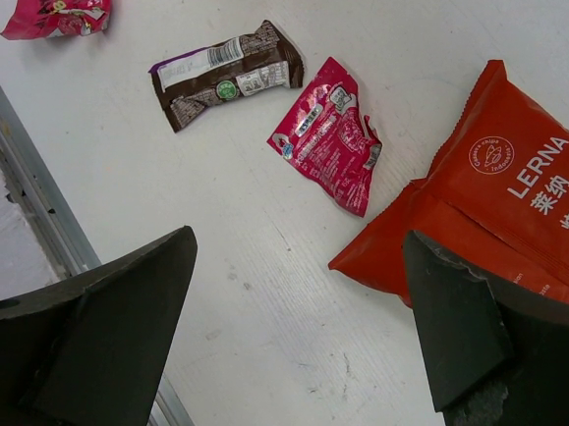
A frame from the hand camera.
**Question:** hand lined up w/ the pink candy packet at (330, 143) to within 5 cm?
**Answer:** nope

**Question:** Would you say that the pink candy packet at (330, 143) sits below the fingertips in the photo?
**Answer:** nope

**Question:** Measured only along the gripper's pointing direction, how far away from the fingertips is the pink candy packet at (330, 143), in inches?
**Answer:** 6 in

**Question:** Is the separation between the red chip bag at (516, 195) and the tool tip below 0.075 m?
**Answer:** nope

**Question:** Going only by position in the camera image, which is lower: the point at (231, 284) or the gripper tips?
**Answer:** the point at (231, 284)

